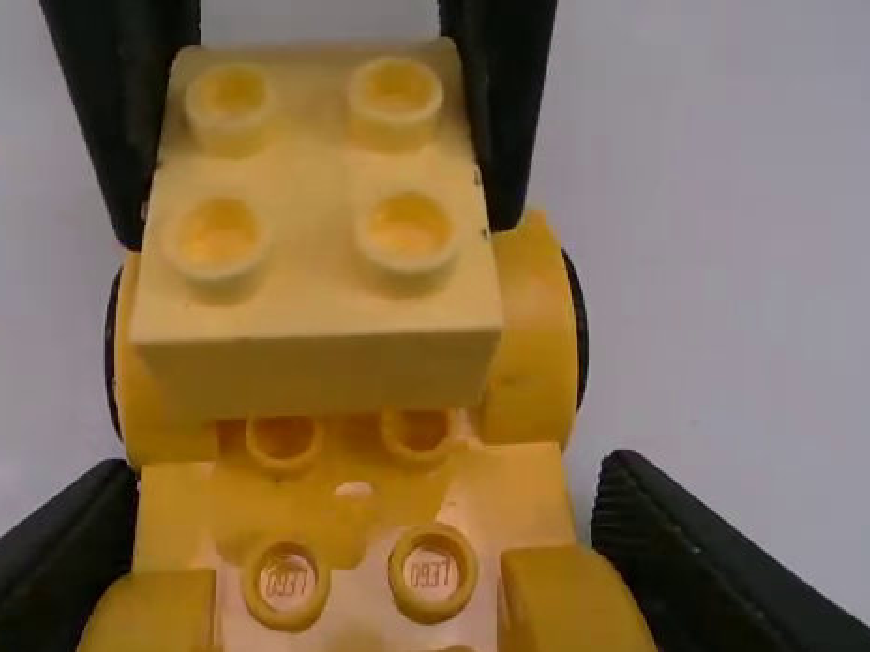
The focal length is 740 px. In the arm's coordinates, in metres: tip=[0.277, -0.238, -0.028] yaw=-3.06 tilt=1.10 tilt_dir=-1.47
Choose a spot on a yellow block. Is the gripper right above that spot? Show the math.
Yellow block: pixel (323, 319)
Spot straight below the gripper: (370, 497)
Offset right in the image ≈ -0.002 m
Offset up in the image ≈ 0.002 m
Image right, in the arm's axes = (cos(yaw), sin(yaw)) = (cos(-3.06), sin(-3.06)) = (-0.997, -0.082)
Image up, in the arm's axes = (-sin(yaw), cos(yaw)) = (0.082, -0.997)
Move = offset right × image right + offset up × image up = -0.002 × (-0.997, -0.082) + 0.002 × (0.082, -0.997) = (0.002, -0.002) m
Goal = tip + move = (0.277, -0.238) + (0.002, -0.002) = (0.279, -0.240) m
Distance to move = √(0.002² + (-0.002)²) = 0.003 m
Lined up (within 0.02 m)? 0.003 < 0.02, so yes
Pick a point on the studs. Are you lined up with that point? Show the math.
Studs: pixel (282, 443)
Spot straight below the gripper: (370, 497)
Offset right in the image ≈ -0.009 m
Offset up in the image ≈ 0.001 m
Image right, in the arm's axes = (cos(yaw), sin(yaw)) = (cos(-3.06), sin(-3.06)) = (-0.997, -0.082)
Image up, in the arm's axes = (-sin(yaw), cos(yaw)) = (0.082, -0.997)
Move = offset right × image right + offset up × image up = -0.009 × (-0.997, -0.082) + 0.001 × (0.082, -0.997) = (0.009, 0.000) m
Goal = tip + move = (0.277, -0.238) + (0.009, 0.000) = (0.286, -0.238) m
Distance to move = √(0.009² + 0.000²) = 0.009 m
Lined up (within 0.02 m)? 0.009 < 0.02, so yes
